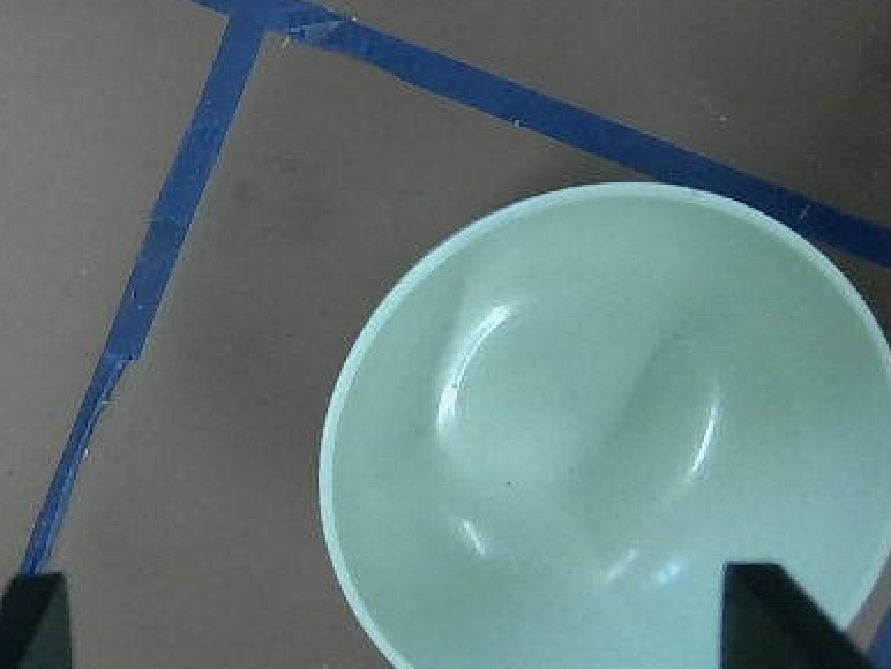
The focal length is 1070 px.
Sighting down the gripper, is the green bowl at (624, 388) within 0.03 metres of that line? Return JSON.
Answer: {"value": false}
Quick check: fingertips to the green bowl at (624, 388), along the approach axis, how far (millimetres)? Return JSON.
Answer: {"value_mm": 134}
